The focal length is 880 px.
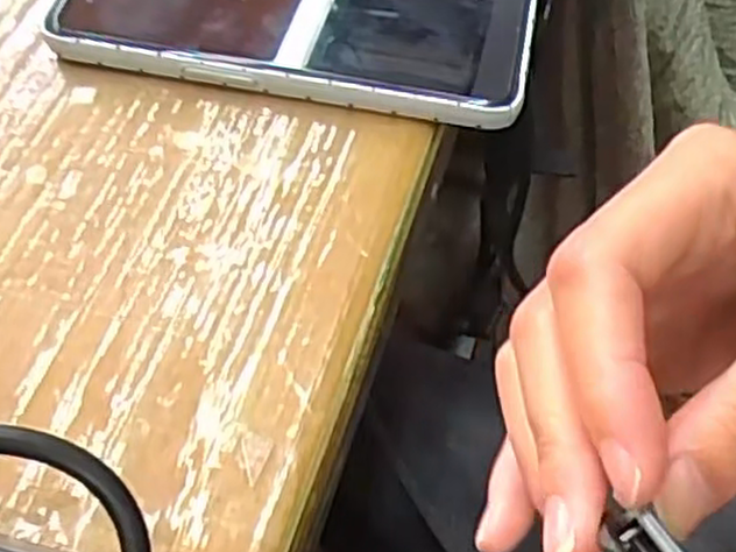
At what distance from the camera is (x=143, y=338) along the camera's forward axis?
0.831 feet

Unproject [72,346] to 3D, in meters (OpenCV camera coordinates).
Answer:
(-0.082, 0.020, 0.252)

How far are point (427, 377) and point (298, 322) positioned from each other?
29.8 cm

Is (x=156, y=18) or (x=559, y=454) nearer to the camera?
(x=559, y=454)

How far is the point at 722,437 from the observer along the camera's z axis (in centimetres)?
15.0

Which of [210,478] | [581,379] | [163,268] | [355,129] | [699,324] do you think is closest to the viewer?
[581,379]

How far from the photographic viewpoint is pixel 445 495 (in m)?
0.49

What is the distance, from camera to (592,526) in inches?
5.76

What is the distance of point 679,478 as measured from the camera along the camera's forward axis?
0.15 meters

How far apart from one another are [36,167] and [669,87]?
1.472 ft

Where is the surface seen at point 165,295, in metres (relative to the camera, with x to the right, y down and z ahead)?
(-0.059, 0.005, 0.261)

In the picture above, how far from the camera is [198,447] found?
0.24 metres

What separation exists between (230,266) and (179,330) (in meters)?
0.03

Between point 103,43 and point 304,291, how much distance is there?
0.12m

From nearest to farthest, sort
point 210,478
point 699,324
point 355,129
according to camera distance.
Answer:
point 699,324 < point 210,478 < point 355,129

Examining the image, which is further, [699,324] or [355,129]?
[355,129]

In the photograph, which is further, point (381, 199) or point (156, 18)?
point (156, 18)

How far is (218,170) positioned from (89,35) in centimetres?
6.7

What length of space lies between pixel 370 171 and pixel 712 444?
0.524 feet

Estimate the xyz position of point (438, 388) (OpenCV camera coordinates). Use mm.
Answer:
(43, 68, 533)

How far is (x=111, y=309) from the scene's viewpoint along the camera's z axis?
25.8 cm

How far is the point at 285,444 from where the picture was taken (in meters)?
0.24

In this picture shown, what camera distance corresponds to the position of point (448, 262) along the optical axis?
79.0 cm
